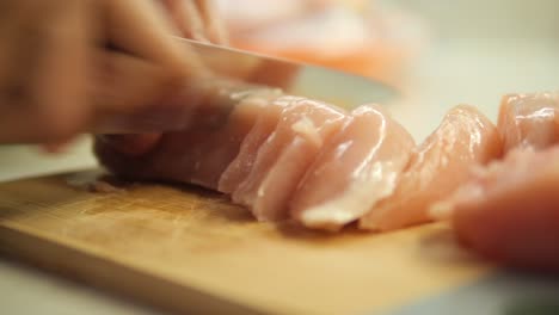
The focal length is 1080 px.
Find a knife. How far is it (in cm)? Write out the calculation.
Pixel: (252, 80)
Edge pixels: (92, 128), (391, 87)
Size in pixels = sqrt((391 - 92)^2 + (128 - 87)^2) = 302 px
Physical size ≈ 17.0 cm
Depth = focal length * physical size / size in pixels = 1080 * 17.0 / 302 = 60.8 cm
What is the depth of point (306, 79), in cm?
62.9
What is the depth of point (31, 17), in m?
0.484
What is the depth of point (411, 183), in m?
0.499
